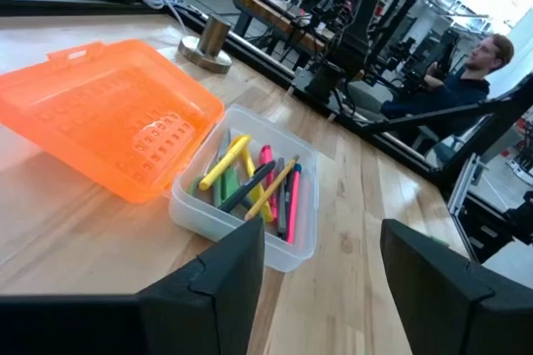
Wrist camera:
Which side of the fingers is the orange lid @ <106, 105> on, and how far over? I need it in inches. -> 8.2 inches left
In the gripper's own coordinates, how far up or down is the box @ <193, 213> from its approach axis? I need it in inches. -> 2.1 inches down
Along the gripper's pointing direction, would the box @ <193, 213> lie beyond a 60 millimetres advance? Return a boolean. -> true
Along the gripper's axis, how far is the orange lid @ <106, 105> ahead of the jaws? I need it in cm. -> approx. 23.5 centimetres
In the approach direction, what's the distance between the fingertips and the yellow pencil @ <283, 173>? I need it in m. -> approx. 0.267 metres
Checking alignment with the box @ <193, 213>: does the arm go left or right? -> left
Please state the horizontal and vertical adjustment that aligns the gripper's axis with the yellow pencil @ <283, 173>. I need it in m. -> 0.028 metres left; 0.067 metres down
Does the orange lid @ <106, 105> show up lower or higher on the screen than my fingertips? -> higher
